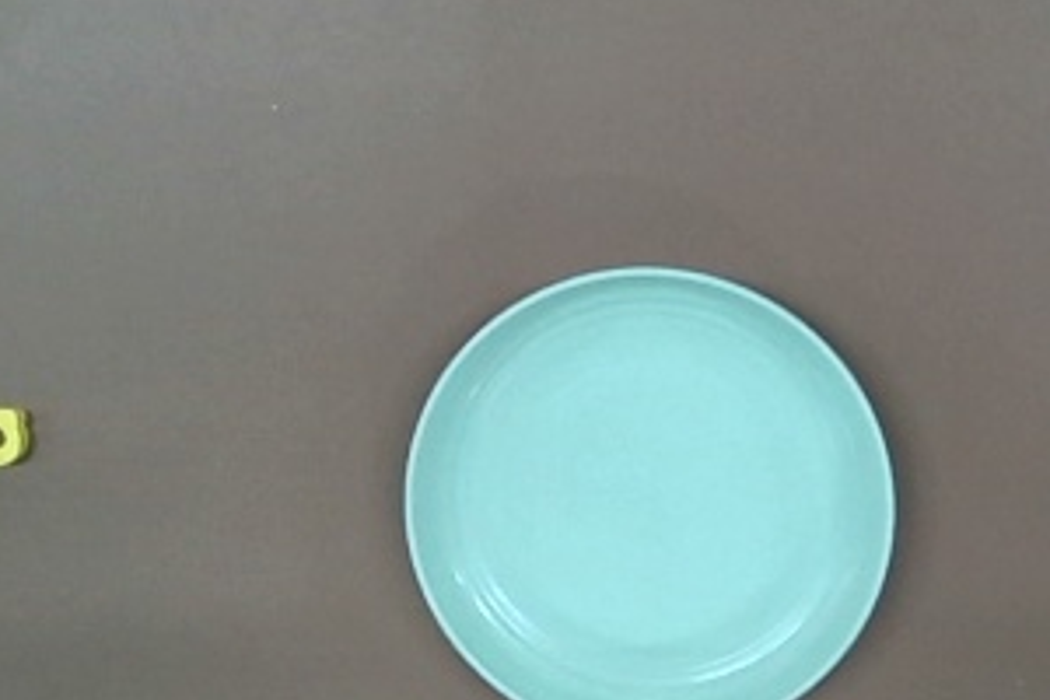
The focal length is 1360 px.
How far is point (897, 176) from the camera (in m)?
0.54
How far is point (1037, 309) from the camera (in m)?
0.55
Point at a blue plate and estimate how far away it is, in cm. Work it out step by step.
Location: (645, 456)
Edges: (407, 507), (894, 507)
Span in pixels = 894 - 407 = 487 px
Real span: about 19.9 cm
Distance = focal length * real span / span in pixels = 1360 * 19.9 / 487 = 55.6 cm
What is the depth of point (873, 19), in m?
0.53
